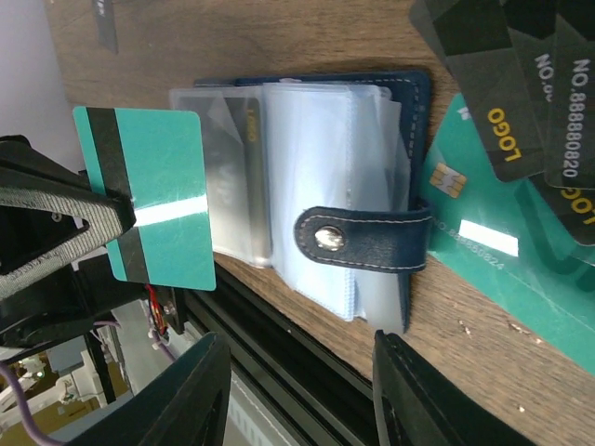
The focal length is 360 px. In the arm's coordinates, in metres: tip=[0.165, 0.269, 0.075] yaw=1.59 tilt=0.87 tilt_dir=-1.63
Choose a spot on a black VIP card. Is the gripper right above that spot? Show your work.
Black VIP card: at (471, 30)
Going straight down, the gripper lands at: (435, 274)
Error right in the image: about 0.002 m
Error up in the image: about 0.080 m
Image right, in the arm's axes = (cos(yaw), sin(yaw)) = (cos(1.59), sin(1.59)) = (-0.019, 1.000)
Image up, in the arm's axes = (-sin(yaw), cos(yaw)) = (-1.000, -0.019)
Move = error right * image right + error up * image up = 0.002 * (-0.019, 1.000) + 0.080 * (-1.000, -0.019) = (-0.080, 0.000) m
Goal = tip + move = (0.165, 0.269) + (-0.080, 0.000) = (0.085, 0.269) m
Distance to move = sqrt((-0.080)^2 + 0.000^2) = 0.080 m
Lined up (within 0.02 m)? 0.080 >= 0.02, so no
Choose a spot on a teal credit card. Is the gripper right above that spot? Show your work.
Teal credit card: at (143, 153)
Going straight down, the gripper lands at: (435, 274)
Error right in the image: about -0.097 m
Error up in the image: about 0.039 m
Image right, in the arm's axes = (cos(yaw), sin(yaw)) = (cos(1.59), sin(1.59)) = (-0.019, 1.000)
Image up, in the arm's axes = (-sin(yaw), cos(yaw)) = (-1.000, -0.019)
Move = error right * image right + error up * image up = -0.097 * (-0.019, 1.000) + 0.039 * (-1.000, -0.019) = (-0.037, -0.098) m
Goal = tip + move = (0.165, 0.269) + (-0.037, -0.098) = (0.128, 0.171) m
Distance to move = sqrt((-0.037)^2 + (-0.098)^2) = 0.105 m
Lined up (within 0.02 m)? 0.105 >= 0.02, so no
